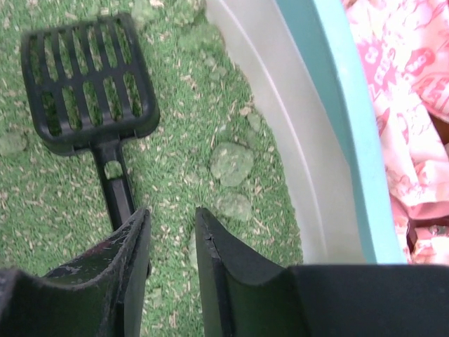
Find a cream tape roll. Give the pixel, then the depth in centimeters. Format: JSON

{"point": null, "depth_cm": null}

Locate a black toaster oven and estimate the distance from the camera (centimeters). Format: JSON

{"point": null, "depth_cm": null}

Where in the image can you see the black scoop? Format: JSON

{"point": [88, 81]}

